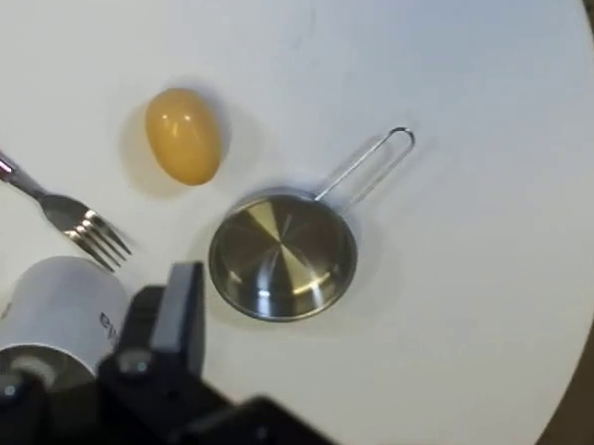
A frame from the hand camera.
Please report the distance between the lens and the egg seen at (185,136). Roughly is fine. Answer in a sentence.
Judging by eye, the egg seen at (185,136) is 0.43 m from the camera.
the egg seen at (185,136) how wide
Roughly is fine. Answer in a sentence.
In reality, the egg seen at (185,136) is 0.04 m wide.
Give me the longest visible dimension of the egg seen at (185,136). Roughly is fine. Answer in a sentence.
The length of the egg seen at (185,136) is about 0.06 m.
